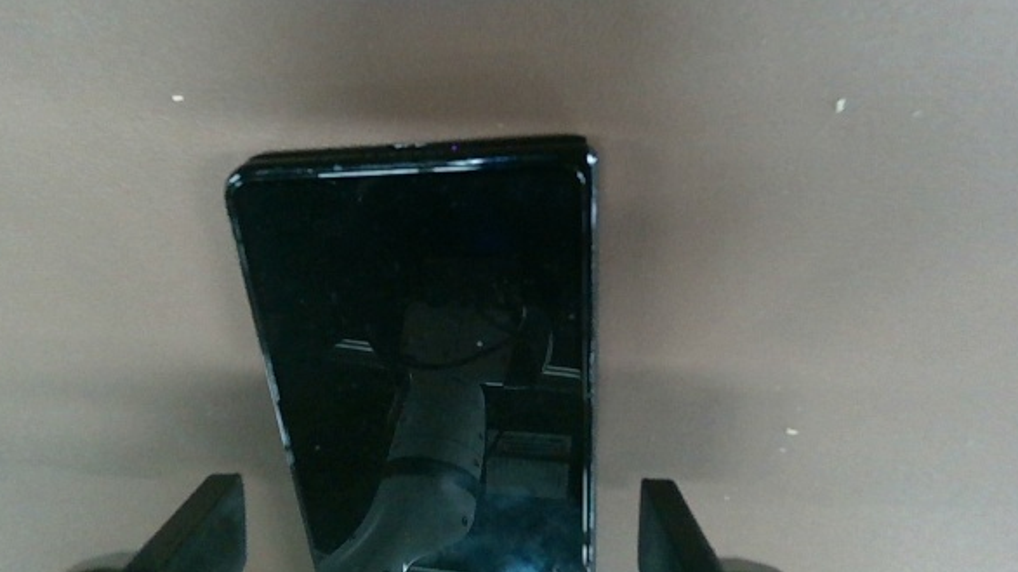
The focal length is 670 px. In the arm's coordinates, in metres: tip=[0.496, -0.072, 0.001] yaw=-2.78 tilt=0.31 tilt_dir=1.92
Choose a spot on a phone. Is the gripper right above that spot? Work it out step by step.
Phone: at (421, 273)
Going straight down, the gripper lands at: (448, 494)
Gap right in the picture ~ -0.003 m
Gap up in the picture ~ 0.063 m
Picture right, in the arm's axes = (cos(yaw), sin(yaw)) = (cos(-2.78), sin(-2.78)) = (-0.935, -0.354)
Picture up, in the arm's axes = (-sin(yaw), cos(yaw)) = (0.354, -0.935)
Move = gap right * picture right + gap up * picture up = -0.003 * (-0.935, -0.354) + 0.063 * (0.354, -0.935) = (0.025, -0.058) m
New position = tip + move = (0.496, -0.072) + (0.025, -0.058) = (0.521, -0.130) m
Length of the move = sqrt(0.025**2 + (-0.058)**2) = 0.063 m
Lined up (within 0.02 m)? 0.063 >= 0.02, so no
